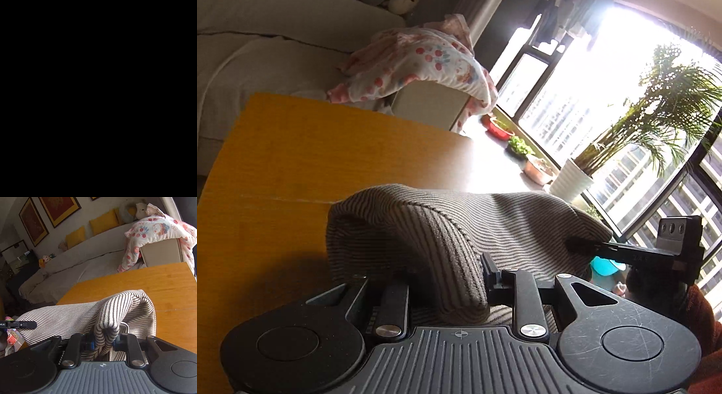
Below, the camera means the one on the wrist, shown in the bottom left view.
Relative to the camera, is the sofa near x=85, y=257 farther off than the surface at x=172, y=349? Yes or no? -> Yes.
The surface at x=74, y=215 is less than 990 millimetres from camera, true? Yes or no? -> No.
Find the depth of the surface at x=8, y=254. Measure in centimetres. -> 218 centimetres.
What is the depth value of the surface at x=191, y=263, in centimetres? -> 54 centimetres.
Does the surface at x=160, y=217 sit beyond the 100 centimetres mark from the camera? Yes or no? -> No.
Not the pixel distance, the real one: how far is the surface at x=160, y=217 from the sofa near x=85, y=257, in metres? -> 1.25 metres.
